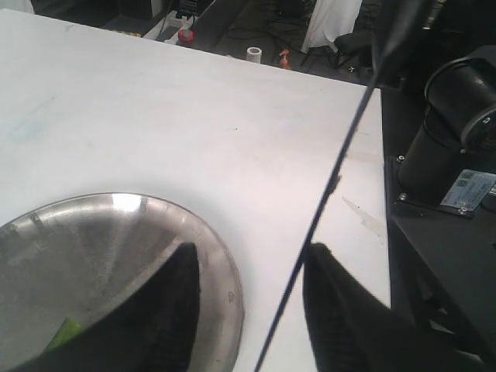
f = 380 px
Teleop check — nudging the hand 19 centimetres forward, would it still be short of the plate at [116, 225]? yes
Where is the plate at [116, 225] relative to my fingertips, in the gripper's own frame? Move 13.9 centimetres to the left, 12.6 centimetres down and 25.6 centimetres forward.
